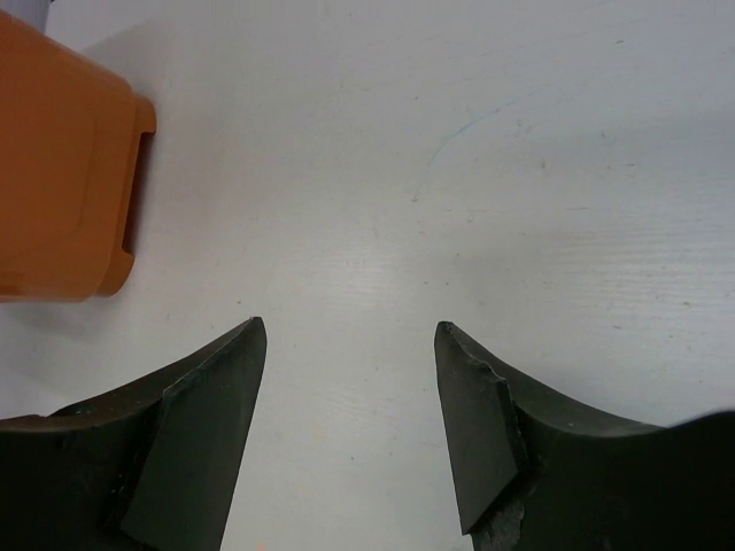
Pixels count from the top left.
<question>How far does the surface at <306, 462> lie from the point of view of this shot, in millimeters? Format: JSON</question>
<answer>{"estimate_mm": 301}</answer>
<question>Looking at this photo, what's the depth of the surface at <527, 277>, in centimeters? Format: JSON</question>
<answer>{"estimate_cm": 23.2}</answer>
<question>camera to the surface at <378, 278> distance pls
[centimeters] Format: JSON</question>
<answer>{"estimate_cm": 28.6}</answer>
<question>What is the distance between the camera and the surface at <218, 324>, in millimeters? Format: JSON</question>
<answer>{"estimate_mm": 372}</answer>
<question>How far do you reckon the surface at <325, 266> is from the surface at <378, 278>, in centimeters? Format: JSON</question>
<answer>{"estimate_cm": 4.5}</answer>
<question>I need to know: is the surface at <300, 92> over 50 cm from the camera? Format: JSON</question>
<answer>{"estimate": false}</answer>
